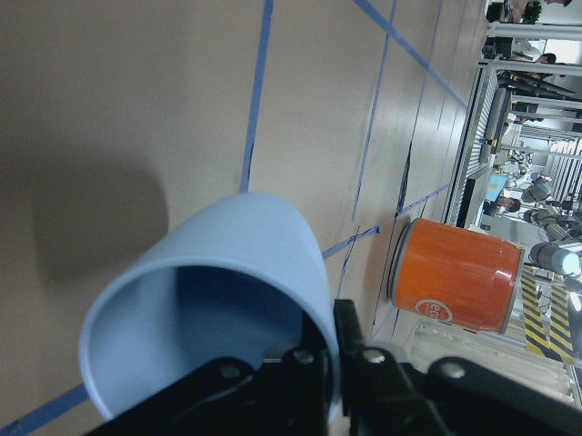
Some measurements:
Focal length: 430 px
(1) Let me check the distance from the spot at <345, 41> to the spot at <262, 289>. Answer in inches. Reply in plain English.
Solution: Around 9.4 inches.
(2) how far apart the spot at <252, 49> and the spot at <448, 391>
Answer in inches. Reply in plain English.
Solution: It's about 8.1 inches.
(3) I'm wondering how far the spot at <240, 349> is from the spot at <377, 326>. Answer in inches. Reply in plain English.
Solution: It comes to 26.3 inches.
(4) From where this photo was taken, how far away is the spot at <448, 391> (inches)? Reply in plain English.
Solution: Roughly 3.9 inches from the viewpoint.
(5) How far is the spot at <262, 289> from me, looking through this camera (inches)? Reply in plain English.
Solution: Approximately 8.2 inches.
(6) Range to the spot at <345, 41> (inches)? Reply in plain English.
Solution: About 13.9 inches from the camera.
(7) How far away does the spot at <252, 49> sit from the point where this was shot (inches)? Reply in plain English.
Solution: That's 9.5 inches.
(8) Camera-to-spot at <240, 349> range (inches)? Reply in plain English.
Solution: 7.2 inches or so.
